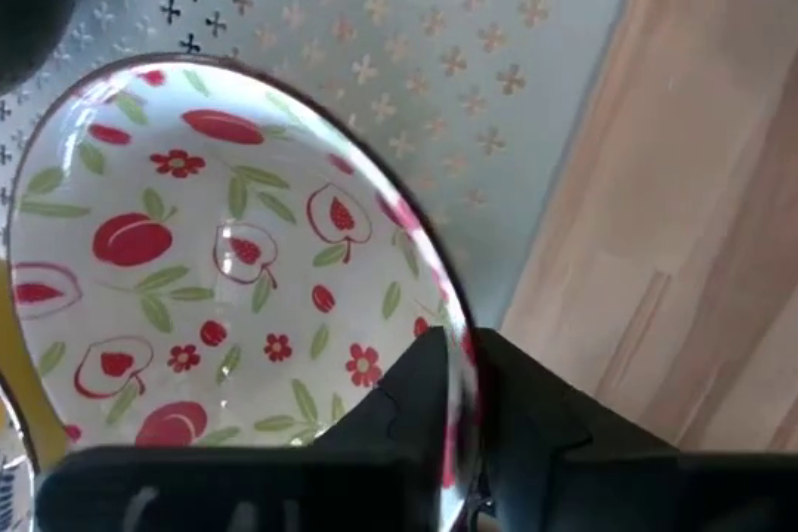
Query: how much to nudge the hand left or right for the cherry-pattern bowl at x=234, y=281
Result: left 6.7 centimetres
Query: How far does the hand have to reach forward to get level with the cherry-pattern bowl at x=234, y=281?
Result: 3.8 centimetres
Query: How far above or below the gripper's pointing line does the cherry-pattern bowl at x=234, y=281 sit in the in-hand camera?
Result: up 0.3 centimetres
